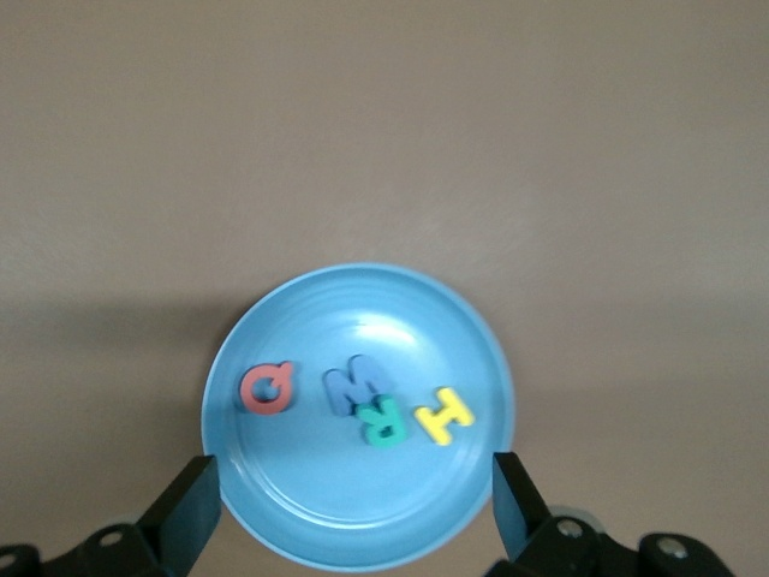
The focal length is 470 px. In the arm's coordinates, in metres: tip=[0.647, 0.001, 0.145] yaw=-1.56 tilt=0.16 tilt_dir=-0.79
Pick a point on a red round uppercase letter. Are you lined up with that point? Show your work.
Red round uppercase letter: at (279, 373)
Where the gripper would land: (343, 379)
Offset right in the picture ≈ -0.042 m
Offset up in the picture ≈ 0.005 m
Picture right, in the arm's axes = (cos(yaw), sin(yaw)) = (cos(-1.56), sin(-1.56)) = (0.011, -1.000)
Picture up, in the arm's axes = (-sin(yaw), cos(yaw)) = (1.000, 0.011)
Move = offset right * picture right + offset up * picture up = -0.042 * (0.011, -1.000) + 0.005 * (1.000, 0.011) = (0.005, 0.042) m
Target = tip + move = (0.647, 0.001) + (0.005, 0.042) = (0.652, 0.043) m
Length of the move = sqrt(0.005^2 + 0.042^2) = 0.042 m
Lined up (within 0.02 m)? 0.042 >= 0.02, so no
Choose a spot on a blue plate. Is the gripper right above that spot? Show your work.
Blue plate: at (338, 501)
Where the gripper would land: (343, 379)
Offset right in the picture ≈ -0.005 m
Offset up in the picture ≈ -0.084 m
Picture right, in the arm's axes = (cos(yaw), sin(yaw)) = (cos(-1.56), sin(-1.56)) = (0.011, -1.000)
Picture up, in the arm's axes = (-sin(yaw), cos(yaw)) = (1.000, 0.011)
Move = offset right * picture right + offset up * picture up = -0.005 * (0.011, -1.000) + (-0.084) * (1.000, 0.011) = (-0.084, 0.004) m
Target = tip + move = (0.647, 0.001) + (-0.084, 0.004) = (0.563, 0.005) m
Length of the move = sqrt((-0.084)^2 + 0.004^2) = 0.084 m
Lined up (within 0.02 m)? 0.084 >= 0.02, so no
